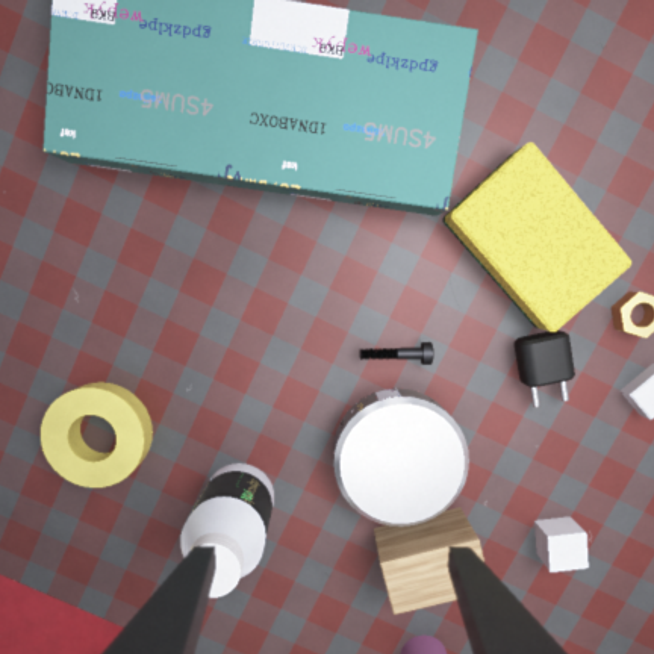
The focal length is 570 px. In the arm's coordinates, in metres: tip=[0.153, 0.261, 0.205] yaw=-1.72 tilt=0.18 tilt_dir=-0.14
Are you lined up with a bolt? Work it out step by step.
Bolt: at (400, 353)
Where the gripper would land: (327, 356)
Error right in the image: about 0.048 m
Error up in the image: about 0.003 m
Image right, in the arm's axes = (cos(yaw), sin(yaw)) = (cos(-1.72), sin(-1.72)) = (-0.149, -0.989)
Image up, in the arm's axes = (-sin(yaw), cos(yaw)) = (0.989, -0.149)
Move = error right * image right + error up * image up = 0.048 * (-0.149, -0.989) + 0.003 * (0.989, -0.149) = (-0.004, -0.048) m
Goal = tip + move = (0.153, 0.261) + (-0.004, -0.048) = (0.149, 0.213) m
Distance to move = sqrt((-0.004)^2 + (-0.048)^2) = 0.048 m
Lined up (within 0.02 m)? 0.048 >= 0.02, so no
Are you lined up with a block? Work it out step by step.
Block: at (423, 559)
Where the gripper would land: (327, 356)
Error right in the image: about 0.059 m
Error up in the image: about -0.119 m
Image right, in the arm's axes = (cos(yaw), sin(yaw)) = (cos(-1.72), sin(-1.72)) = (-0.149, -0.989)
Image up, in the arm's axes = (-sin(yaw), cos(yaw)) = (0.989, -0.149)
Move = error right * image right + error up * image up = 0.059 * (-0.149, -0.989) + (-0.119) * (0.989, -0.149) = (-0.126, -0.041) m
Goal = tip + move = (0.153, 0.261) + (-0.126, -0.041) = (0.027, 0.220) m
Distance to move = sqrt((-0.126)^2 + (-0.041)^2) = 0.133 m
Lined up (within 0.02 m)? 0.133 >= 0.02, so no
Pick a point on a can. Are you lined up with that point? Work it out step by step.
Can: at (400, 457)
Where the gripper would land: (327, 356)
Error right in the image: about 0.046 m
Error up in the image: about -0.059 m
Image right, in the arm's axes = (cos(yaw), sin(yaw)) = (cos(-1.72), sin(-1.72)) = (-0.149, -0.989)
Image up, in the arm's axes = (-sin(yaw), cos(yaw)) = (0.989, -0.149)
Move = error right * image right + error up * image up = 0.046 * (-0.149, -0.989) + (-0.059) * (0.989, -0.149) = (-0.065, -0.037) m
Goal = tip + move = (0.153, 0.261) + (-0.065, -0.037) = (0.088, 0.224) m
Distance to move = sqrt((-0.065)^2 + (-0.037)^2) = 0.075 m
Lined up (within 0.02 m)? 0.075 >= 0.02, so no
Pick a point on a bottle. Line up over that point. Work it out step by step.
Bottle: at (232, 523)
Where the gripper would land: (327, 356)
Error right in the image: about -0.052 m
Error up in the image: about -0.082 m
Image right, in the arm's axes = (cos(yaw), sin(yaw)) = (cos(-1.72), sin(-1.72)) = (-0.149, -0.989)
Image up, in the arm's axes = (-sin(yaw), cos(yaw)) = (0.989, -0.149)
Move = error right * image right + error up * image up = -0.052 * (-0.149, -0.989) + (-0.082) * (0.989, -0.149) = (-0.073, 0.064) m
Goal = tip + move = (0.153, 0.261) + (-0.073, 0.064) = (0.080, 0.325) m
Distance to move = sqrt((-0.073)^2 + 0.064^2) = 0.097 m
Lined up already (within 0.02 m)? 0.097 >= 0.02, so no
